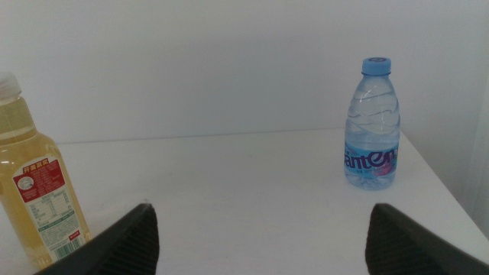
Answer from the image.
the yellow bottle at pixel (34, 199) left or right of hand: left
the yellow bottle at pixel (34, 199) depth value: 31 cm
